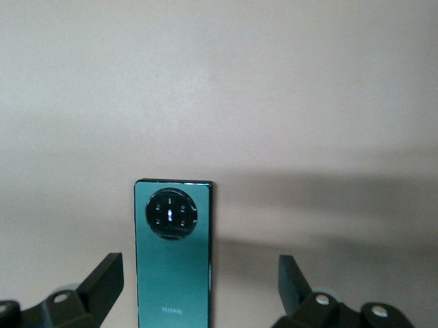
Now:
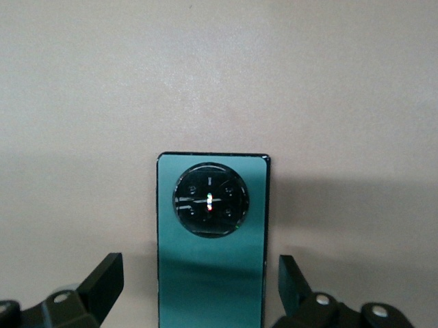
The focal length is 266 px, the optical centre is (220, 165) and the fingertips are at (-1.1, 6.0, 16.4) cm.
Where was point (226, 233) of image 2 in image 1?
[181, 237]
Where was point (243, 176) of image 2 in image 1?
[192, 197]
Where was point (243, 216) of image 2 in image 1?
[193, 225]
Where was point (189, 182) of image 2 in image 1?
[156, 202]
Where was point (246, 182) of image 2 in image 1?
[194, 201]
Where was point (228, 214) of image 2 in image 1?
[182, 224]
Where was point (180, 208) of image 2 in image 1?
[150, 220]
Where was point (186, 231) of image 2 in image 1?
[155, 235]
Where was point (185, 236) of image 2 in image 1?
[154, 239]
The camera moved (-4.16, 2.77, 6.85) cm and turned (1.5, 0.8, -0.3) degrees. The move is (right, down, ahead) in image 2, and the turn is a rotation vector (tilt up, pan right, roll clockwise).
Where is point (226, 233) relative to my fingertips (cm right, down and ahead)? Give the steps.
Match in image 1: (181, 237)
Lens distortion: small
With the camera's turn undone = (181, 237) rotated by (-1.5, -0.8, 0.3) degrees = (176, 244)
Disparity in x = 176 - 226 = -50 px
Pixels from centre = 176 - 220 = -44 px
Depth = (focal length * move right - pixels from centre * move ahead) / disparity = (266 * (-4.16) - (-44) * 6.85) / (-50) = (-1106.56 - (-301.4)) / (-50) = -805.16 / (-50) = 16.1 cm
Right of the camera = (x - centre x) * depth / focal length = (226 - 220) * 16.1 / 266 = 0.4 cm
Down from the camera = (y - centre y) * depth / focal length = (233 - 165) * 16.1 / 266 = 4.1 cm
Offset = (right, down, depth) - fingertips = (0.4, 4.1, 16.1) - (-1.1, 6.0, 16.4) = (1.5, -1.9, -0.3) cm
Between the fingers? maybe
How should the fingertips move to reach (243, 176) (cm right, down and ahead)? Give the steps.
Match in image 1: (192, 197)
Lens distortion: small
With the camera's turn undone = (192, 197) rotated by (-1.5, -0.8, 0.3) degrees = (188, 204)
Disparity in x = 188 - 243 = -55 px
Pixels from centre = 188 - 220 = -32 px
Depth = (focal length * move right - pixels from centre * move ahead) / disparity = (266 * (-4.16) - (-32) * 6.85) / (-55) = (-1106.56 - (-219.2)) / (-55) = -887.36 / (-55) = 16.1 cm
Right of the camera = (x - centre x) * depth / focal length = (243 - 220) * 16.1 / 266 = 1.4 cm
Down from the camera = (y - centre y) * depth / focal length = (176 - 165) * 16.1 / 266 = 0.7 cm
Offset = (right, down, depth) - fingertips = (1.4, 0.7, 16.1) - (-1.1, 6.0, 16.4) = (2.5, -5.3, -0.3) cm
Between the fingers? no
